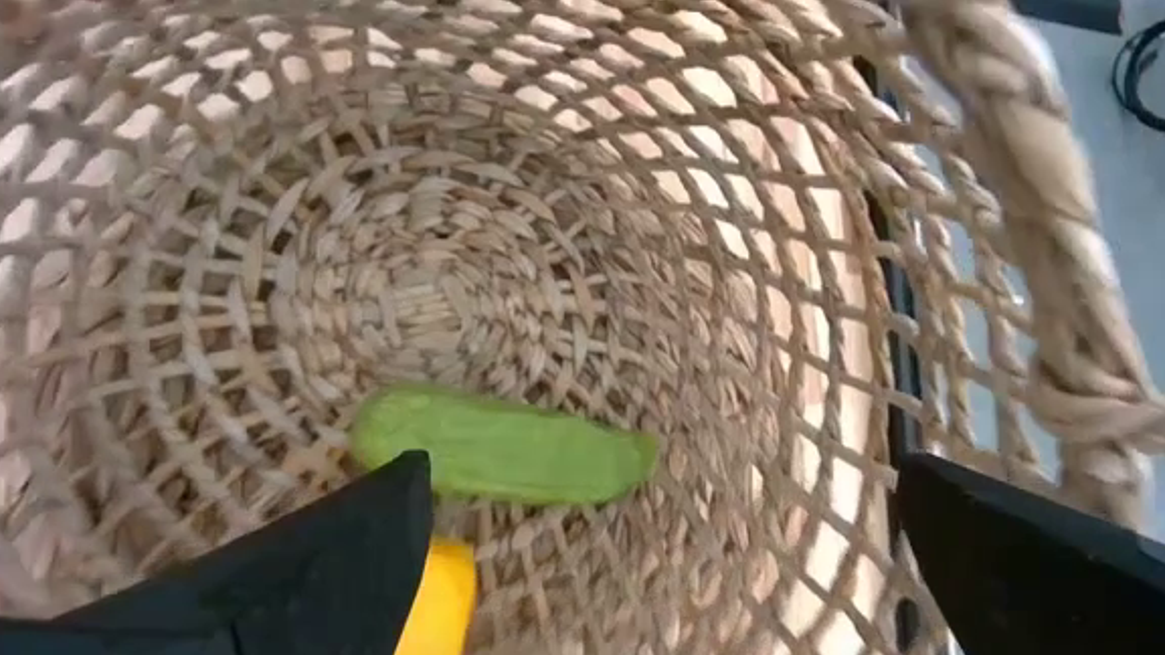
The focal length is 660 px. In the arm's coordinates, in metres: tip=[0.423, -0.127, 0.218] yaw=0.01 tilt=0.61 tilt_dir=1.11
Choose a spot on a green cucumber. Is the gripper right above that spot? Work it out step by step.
Green cucumber: at (502, 445)
Spot straight below the gripper: (516, 480)
Offset right in the image ≈ -0.006 m
Offset up in the image ≈ 0.014 m
Image right, in the arm's axes = (cos(yaw), sin(yaw)) = (cos(0.01), sin(0.01)) = (1.000, 0.010)
Image up, in the arm's axes = (-sin(yaw), cos(yaw)) = (-0.010, 1.000)
Move = offset right * image right + offset up * image up = -0.006 * (1.000, 0.010) + 0.014 * (-0.010, 1.000) = (-0.006, 0.014) m
Target = tip + move = (0.423, -0.127) + (-0.006, 0.014) = (0.417, -0.113) m
Distance to move = sqrt((-0.006)^2 + 0.014^2) = 0.015 m
Lined up (within 0.02 m)? 0.015 < 0.02, so yes
